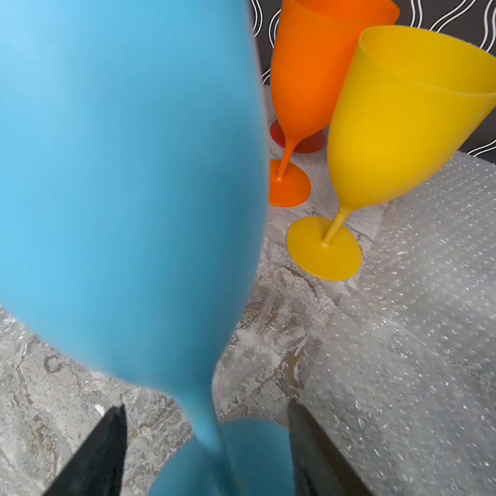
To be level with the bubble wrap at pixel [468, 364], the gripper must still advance 12.7 cm.
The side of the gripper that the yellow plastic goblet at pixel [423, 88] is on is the right.
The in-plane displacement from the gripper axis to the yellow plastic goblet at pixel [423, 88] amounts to 10.5 cm right and 9.0 cm up.
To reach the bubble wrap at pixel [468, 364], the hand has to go right.
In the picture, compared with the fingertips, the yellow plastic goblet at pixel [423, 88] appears higher.
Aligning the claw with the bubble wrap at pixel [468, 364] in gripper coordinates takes 21.2 cm right and 10.2 cm down.
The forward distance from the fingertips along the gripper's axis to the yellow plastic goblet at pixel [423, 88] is 11.0 cm.
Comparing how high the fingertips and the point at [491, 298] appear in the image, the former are lower.
